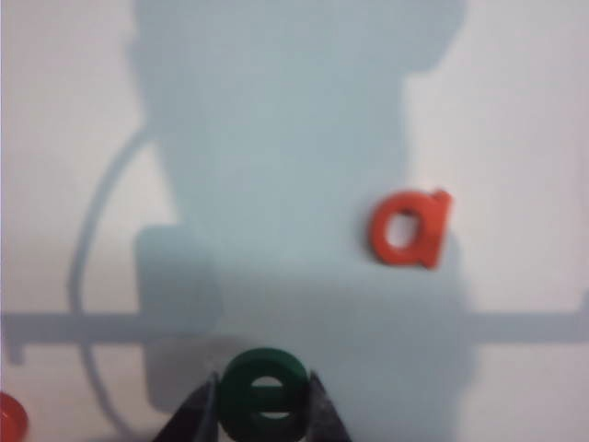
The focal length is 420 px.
Quick one: depth of point <296, 343>?
(1) 6.6 centimeters
(2) 13.2 centimeters
(2) 13.2 centimeters
how far between point <156, 172> and point <456, 201>
(1) 8.6 centimeters
(2) 16.0 centimeters
(1) 8.6 centimeters
Need depth of point <294, 416> from the camera.
(1) 6.3 centimeters
(2) 14.3 centimeters
(3) 4.2 centimeters
(4) 9.5 centimeters
(4) 9.5 centimeters
How far is point <156, 172> from where the picture was taken?
(1) 7.2 centimeters
(2) 4.4 centimeters
(3) 11.8 centimeters
(4) 2.7 centimeters
(3) 11.8 centimeters
Please tell me the depth of point <158, 23> as seen from the camera.
(1) 10.8 centimeters
(2) 17.2 centimeters
(1) 10.8 centimeters
From this vantage point, how far off is point <199, 283>?
(1) 18.6 centimeters
(2) 27.4 centimeters
(3) 8.6 centimeters
(4) 12.7 centimeters
(4) 12.7 centimeters
How far apart are point <158, 23> and point <294, 416> in real space, point to point?
(1) 5.1 centimeters
(2) 20.4 centimeters
(3) 10.2 centimeters
(3) 10.2 centimeters
How far back from the lens is point <375, 192>?
(1) 21.4 centimeters
(2) 38.1 centimeters
(3) 12.0 centimeters
(3) 12.0 centimeters
